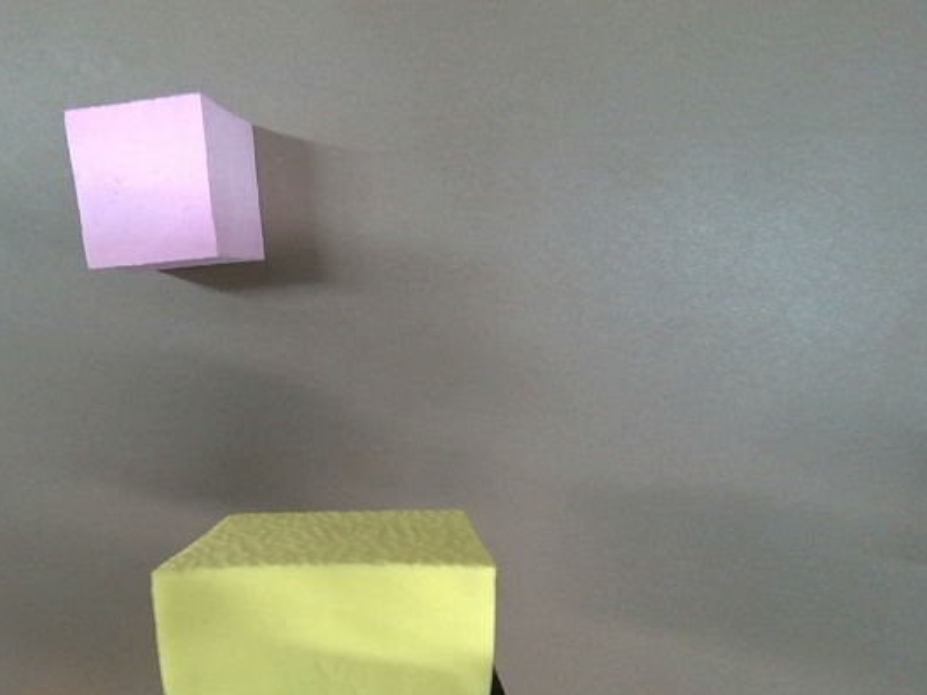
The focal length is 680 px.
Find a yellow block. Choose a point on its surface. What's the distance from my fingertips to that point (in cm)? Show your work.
Where the fingertips would meet: at (343, 667), depth: about 16.4 cm
Yellow block: at (327, 636), depth: about 11.1 cm
Ahead = object depth - fingertip depth = 11.1 - 16.4 = -5.3 cm
Right of the fingertips: about 0.1 cm
Down from the fingertips: about -2.5 cm
Distance = sqrt(ahead^2 + right^2 + down^2) = sqrt((-5.3)^2 + 0.1^2 + (-2.5)^2) = 5.9 cm
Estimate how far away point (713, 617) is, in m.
0.33
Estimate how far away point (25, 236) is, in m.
0.35
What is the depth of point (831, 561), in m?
0.32
